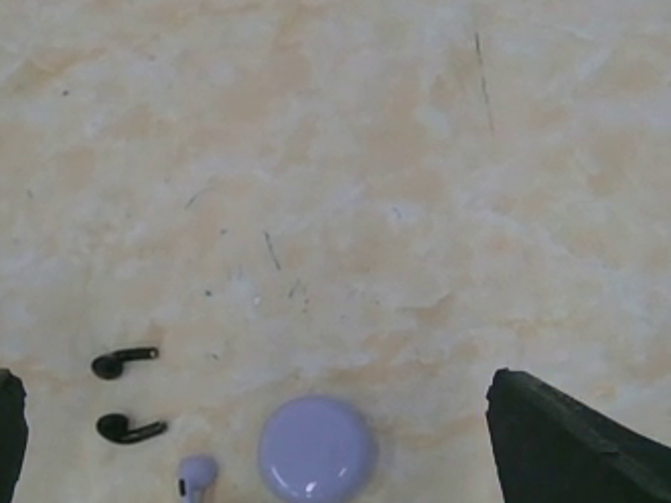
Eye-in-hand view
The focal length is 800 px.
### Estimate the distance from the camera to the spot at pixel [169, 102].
18.2 inches

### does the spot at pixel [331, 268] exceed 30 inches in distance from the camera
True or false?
False

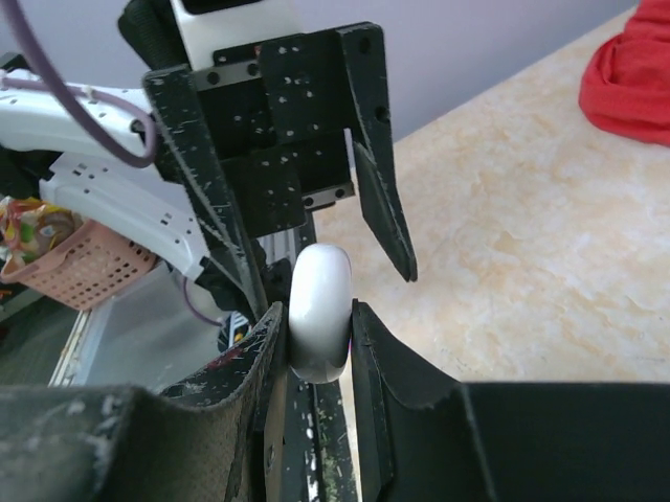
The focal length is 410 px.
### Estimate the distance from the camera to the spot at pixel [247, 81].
8.0 inches

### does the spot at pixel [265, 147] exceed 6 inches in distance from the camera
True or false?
True

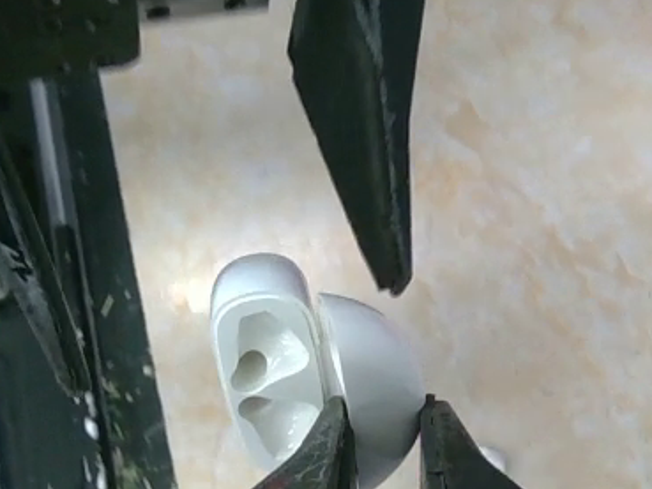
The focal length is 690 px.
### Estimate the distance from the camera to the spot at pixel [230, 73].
21.0 inches

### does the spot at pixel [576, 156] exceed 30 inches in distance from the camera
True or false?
False

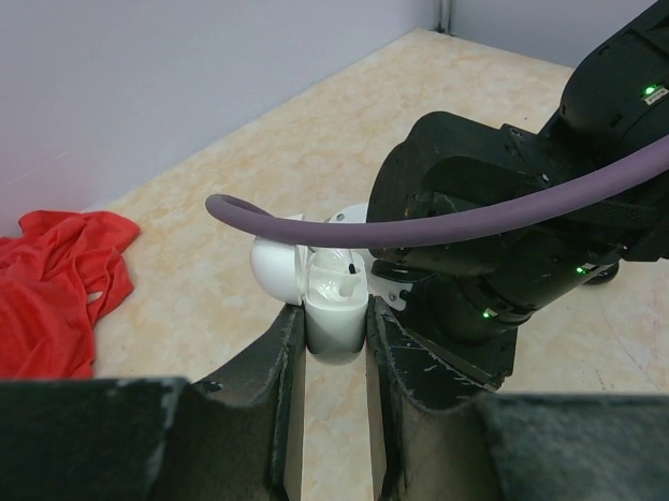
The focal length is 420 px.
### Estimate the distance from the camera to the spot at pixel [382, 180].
8.1 inches

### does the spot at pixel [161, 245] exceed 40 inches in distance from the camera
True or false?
False

